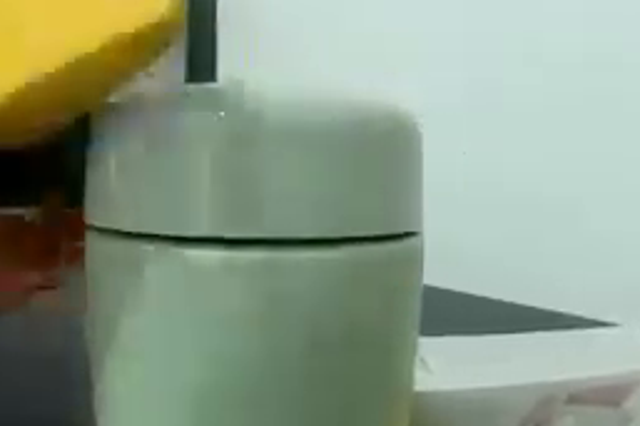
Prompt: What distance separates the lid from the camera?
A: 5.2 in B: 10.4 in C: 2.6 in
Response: C

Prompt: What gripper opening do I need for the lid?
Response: 0.8 in

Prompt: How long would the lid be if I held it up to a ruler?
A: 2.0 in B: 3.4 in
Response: A

